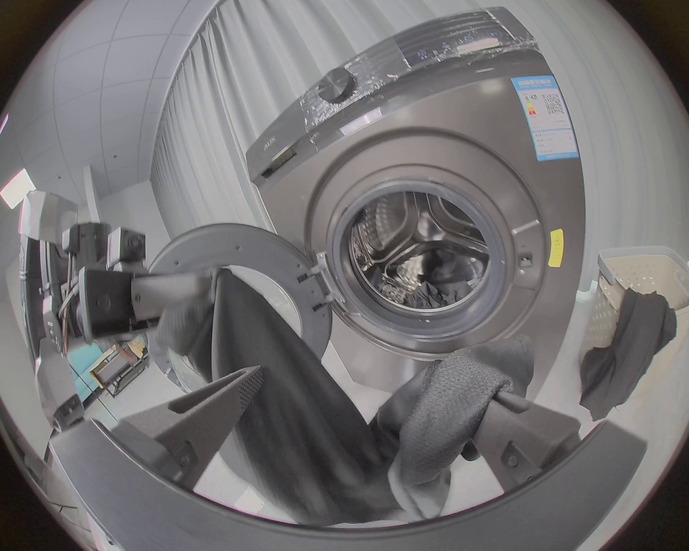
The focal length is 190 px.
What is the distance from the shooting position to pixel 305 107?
25.7 cm

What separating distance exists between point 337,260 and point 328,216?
0.10m

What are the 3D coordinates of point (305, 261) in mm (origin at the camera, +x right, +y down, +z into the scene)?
(-86, -31, 405)

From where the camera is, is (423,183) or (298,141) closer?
(423,183)

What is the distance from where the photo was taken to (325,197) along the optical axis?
13.60 inches

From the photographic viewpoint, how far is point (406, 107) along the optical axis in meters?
0.19

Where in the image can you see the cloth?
(302, 415)

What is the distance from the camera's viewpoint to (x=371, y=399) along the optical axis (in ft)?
1.93

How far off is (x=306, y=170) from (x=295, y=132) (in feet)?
0.25

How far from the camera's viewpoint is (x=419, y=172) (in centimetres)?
24.2

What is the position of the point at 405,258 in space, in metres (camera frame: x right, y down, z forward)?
(0.214, -0.059, 0.648)

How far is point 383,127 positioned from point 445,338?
0.40m

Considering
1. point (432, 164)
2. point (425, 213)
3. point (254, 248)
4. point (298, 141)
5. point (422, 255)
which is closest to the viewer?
point (432, 164)

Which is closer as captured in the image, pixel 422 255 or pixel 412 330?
pixel 412 330

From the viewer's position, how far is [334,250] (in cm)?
39.2

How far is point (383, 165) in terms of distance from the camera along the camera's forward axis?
263 millimetres

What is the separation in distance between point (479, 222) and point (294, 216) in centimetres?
35.5

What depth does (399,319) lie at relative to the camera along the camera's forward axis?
0.43 metres
